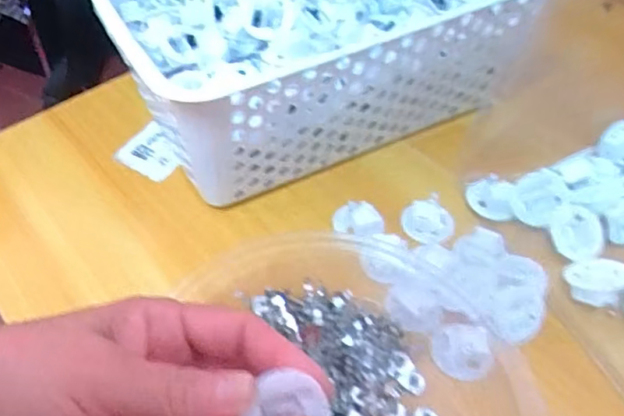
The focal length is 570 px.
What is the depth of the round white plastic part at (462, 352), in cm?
31.0
